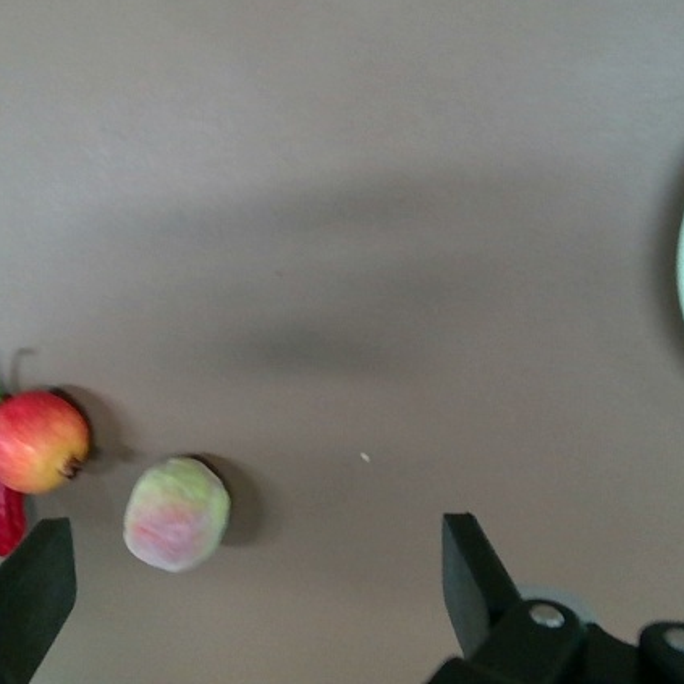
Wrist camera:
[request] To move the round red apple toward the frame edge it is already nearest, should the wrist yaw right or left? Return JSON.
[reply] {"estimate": "right"}
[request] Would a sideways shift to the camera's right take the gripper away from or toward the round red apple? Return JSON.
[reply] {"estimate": "away from"}
